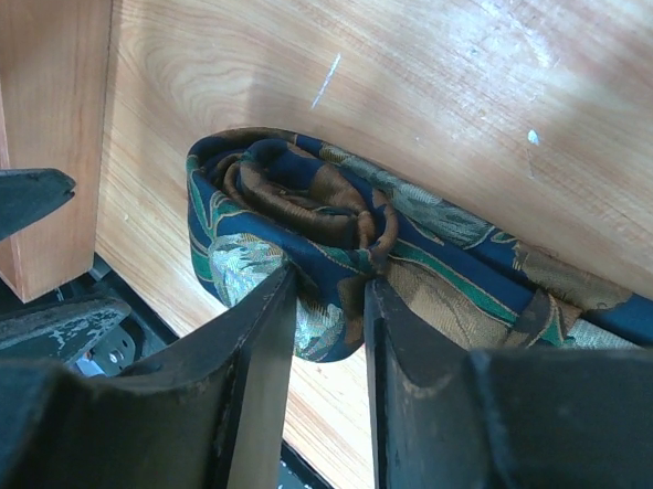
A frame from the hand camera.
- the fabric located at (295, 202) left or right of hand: Left
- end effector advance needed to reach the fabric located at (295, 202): 2 cm
